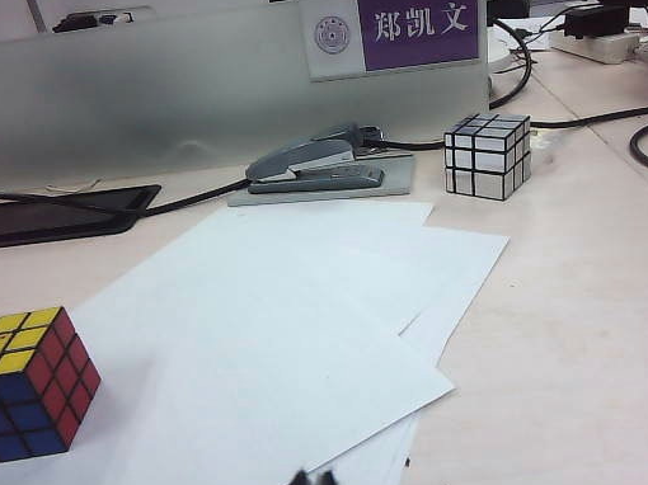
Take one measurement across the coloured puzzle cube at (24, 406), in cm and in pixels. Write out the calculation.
True size ≈ 7.9 cm
Edges: (10, 315), (33, 457)
Apparent size = sqrt((33 - 10)^2 + (457 - 315)^2) = 144 px
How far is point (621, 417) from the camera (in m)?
0.285
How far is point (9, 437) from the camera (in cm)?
30.2
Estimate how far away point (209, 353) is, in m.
0.369
